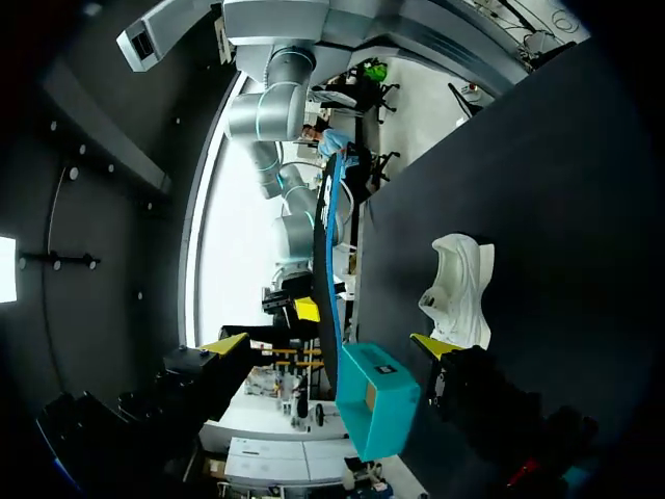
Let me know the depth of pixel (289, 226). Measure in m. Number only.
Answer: 0.48
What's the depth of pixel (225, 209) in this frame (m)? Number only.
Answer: 3.06
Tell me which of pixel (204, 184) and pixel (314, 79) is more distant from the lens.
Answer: pixel (204, 184)
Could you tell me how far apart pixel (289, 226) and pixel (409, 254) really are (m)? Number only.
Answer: 0.39
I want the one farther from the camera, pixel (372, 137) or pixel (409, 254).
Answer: pixel (372, 137)
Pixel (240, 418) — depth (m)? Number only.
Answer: 2.64
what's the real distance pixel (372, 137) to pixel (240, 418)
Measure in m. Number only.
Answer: 5.04
